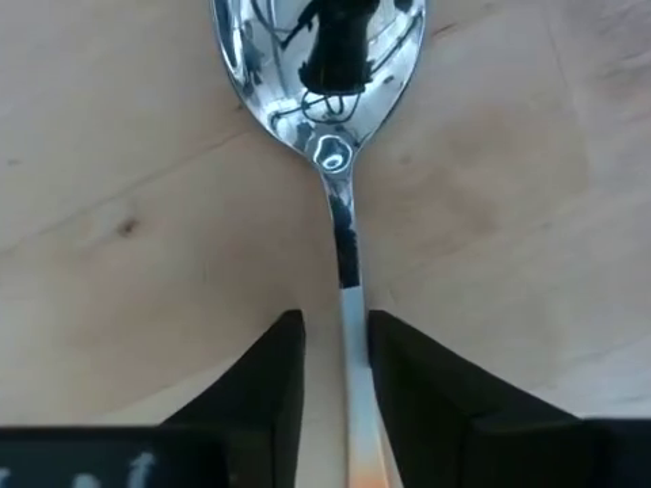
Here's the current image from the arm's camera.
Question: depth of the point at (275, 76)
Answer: Around 84 millimetres.

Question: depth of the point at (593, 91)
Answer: Around 104 millimetres.

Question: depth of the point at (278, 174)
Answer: Around 97 millimetres.

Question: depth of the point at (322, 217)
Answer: Around 101 millimetres.

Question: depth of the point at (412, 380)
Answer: Around 76 millimetres.

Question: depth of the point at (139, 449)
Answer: Around 34 millimetres.

